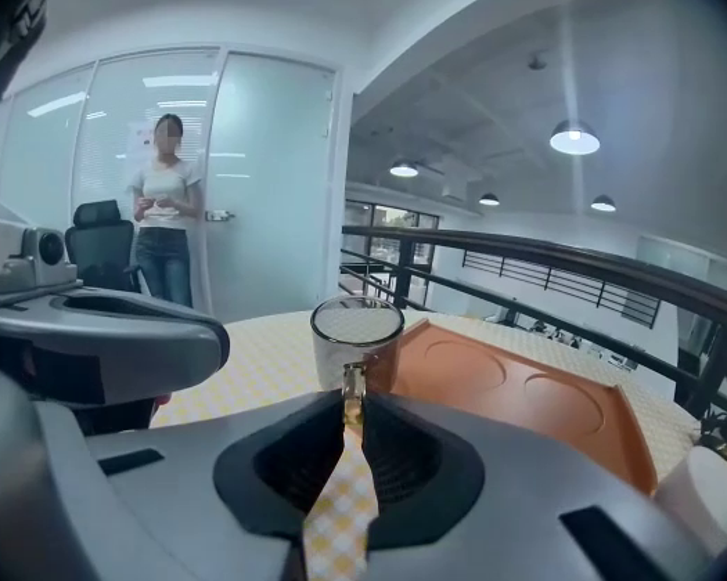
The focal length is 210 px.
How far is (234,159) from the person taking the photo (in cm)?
121.1

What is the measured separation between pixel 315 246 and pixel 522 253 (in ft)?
4.704

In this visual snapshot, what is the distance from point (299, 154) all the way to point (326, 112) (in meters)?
0.419

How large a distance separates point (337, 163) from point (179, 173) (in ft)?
3.634

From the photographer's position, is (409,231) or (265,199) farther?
(265,199)

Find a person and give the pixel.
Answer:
(165, 212)

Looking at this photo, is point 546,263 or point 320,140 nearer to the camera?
point 546,263

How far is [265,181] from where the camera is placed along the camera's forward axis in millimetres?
1360

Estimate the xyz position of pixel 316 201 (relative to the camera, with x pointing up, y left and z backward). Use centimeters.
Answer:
(70.2, 36.6, -155.6)

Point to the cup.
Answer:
[357,332]

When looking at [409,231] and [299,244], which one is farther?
[299,244]

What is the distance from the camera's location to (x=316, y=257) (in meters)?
1.685

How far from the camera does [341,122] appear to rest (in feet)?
4.637

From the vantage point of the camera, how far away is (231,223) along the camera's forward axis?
133.9cm

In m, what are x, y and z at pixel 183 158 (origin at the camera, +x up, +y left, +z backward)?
(0.827, 1.102, -0.929)

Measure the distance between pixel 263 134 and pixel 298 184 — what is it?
1.503 ft

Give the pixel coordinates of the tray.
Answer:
[537,407]

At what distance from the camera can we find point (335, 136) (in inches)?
56.32

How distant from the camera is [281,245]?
1.556m

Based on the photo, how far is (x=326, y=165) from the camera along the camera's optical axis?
1.492 meters
